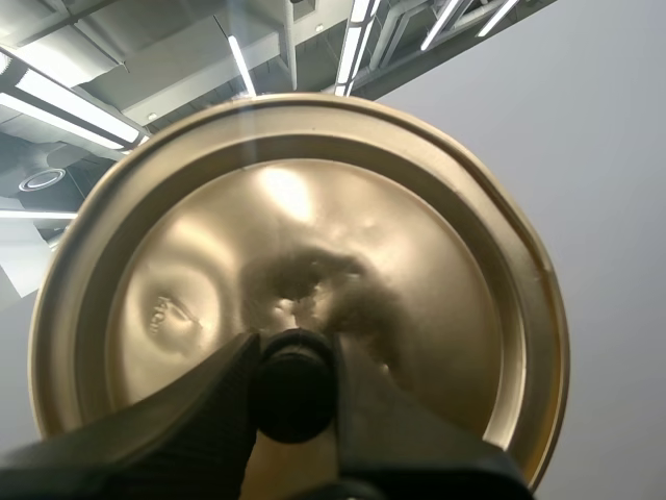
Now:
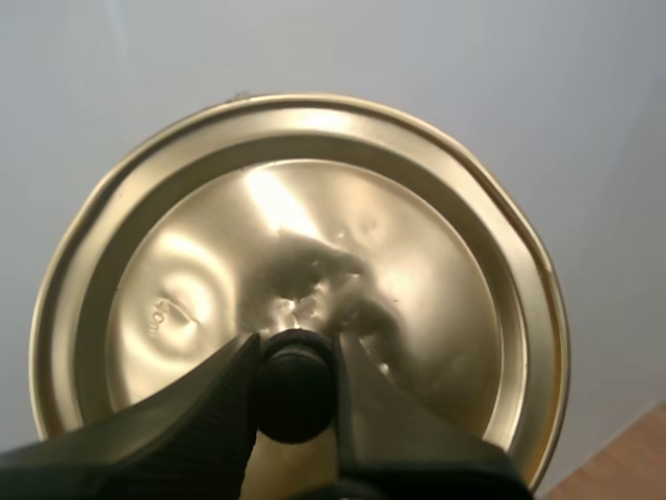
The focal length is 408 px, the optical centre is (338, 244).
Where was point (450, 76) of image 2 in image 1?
[542, 228]
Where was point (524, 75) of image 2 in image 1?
[614, 231]
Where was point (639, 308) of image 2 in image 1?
out of view
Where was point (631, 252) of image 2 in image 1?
out of view
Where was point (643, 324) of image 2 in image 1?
out of view
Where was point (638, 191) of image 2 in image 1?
out of view
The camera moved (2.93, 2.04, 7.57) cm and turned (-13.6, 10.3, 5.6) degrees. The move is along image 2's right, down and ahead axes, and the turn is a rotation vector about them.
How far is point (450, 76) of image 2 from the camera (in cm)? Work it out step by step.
Match in image 1: (542, 228)
Lens distortion: small
With the camera's turn undone = (542, 228) rotated by (13.6, -10.3, -5.6) degrees = (456, 117)
Shift in y = 117 - 76 = 41 px
Pixels from centre = 117 - 244 = -127 px
Depth = (focal length * move down - pixels from centre * move ahead) / shift = (408 * 2.04 - (-127) * 7.57) / 41 = (832.32 - (-961.39)) / 41 = 1793.71 / 41 = 43.7 cm
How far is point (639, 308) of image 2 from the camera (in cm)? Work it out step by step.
Match in image 1: out of view, so can't triangulate
Estimated depth ≈ 50.6 cm
